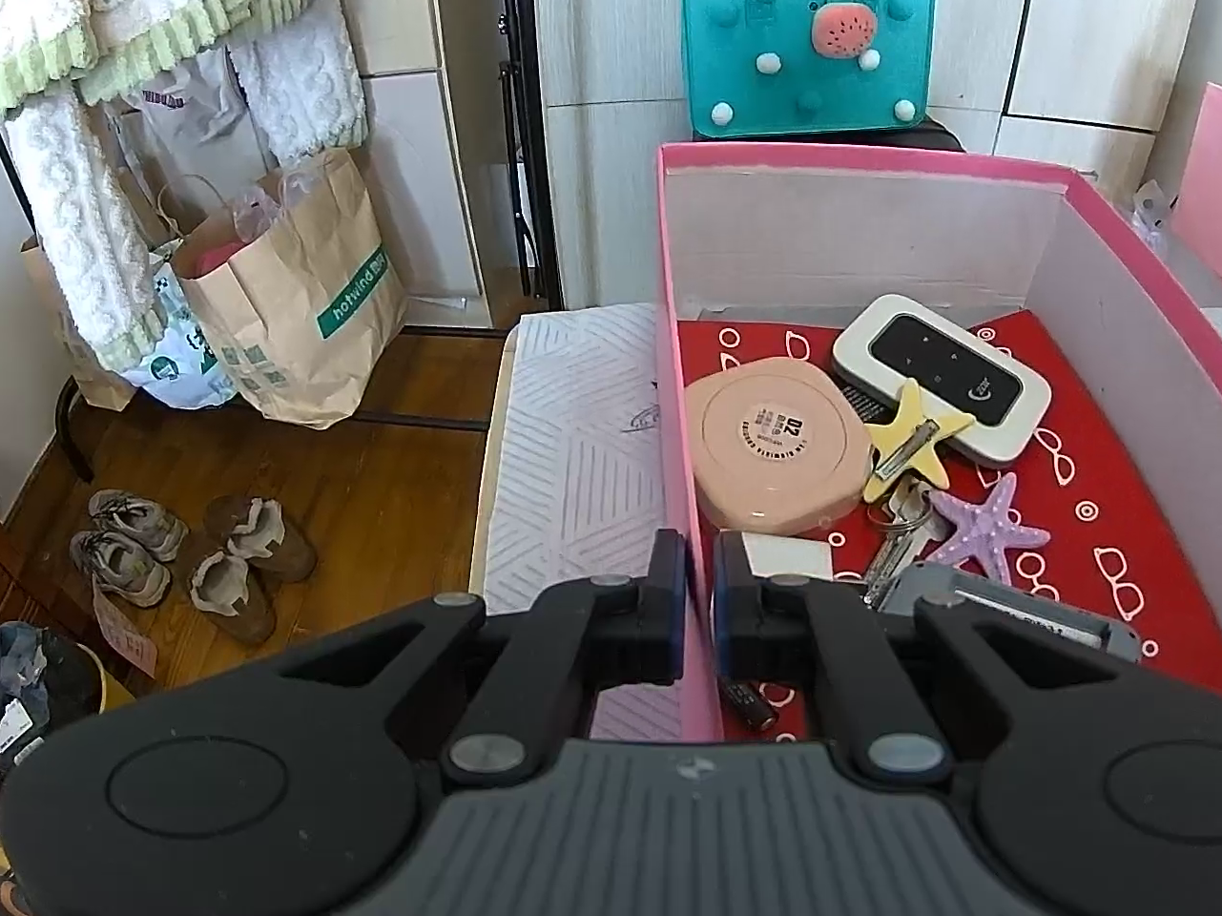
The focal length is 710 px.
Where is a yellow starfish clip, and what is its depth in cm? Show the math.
Pixel: (906, 444)
Edge pixels: (868, 431), (941, 462)
Apparent size = sqrt((941 - 868)**2 + (462 - 431)**2) = 79 px
Real size ~ 3.3 cm
Distance = focal length * real size / apparent size = 710 * 3.3 / 79 = 29.7 cm
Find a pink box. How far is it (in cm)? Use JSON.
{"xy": [768, 233], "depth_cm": 31.9}
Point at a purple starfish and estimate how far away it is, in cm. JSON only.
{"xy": [985, 530], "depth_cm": 25.4}
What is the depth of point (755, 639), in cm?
9.5
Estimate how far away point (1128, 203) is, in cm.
108.9
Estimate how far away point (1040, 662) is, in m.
0.074
